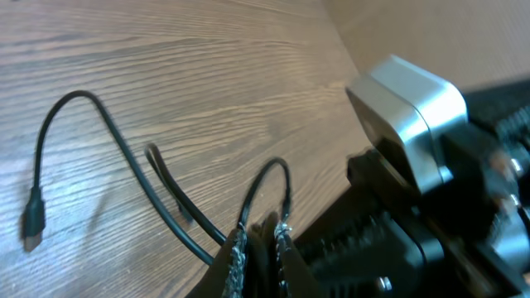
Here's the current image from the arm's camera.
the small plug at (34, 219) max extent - 5 centimeters
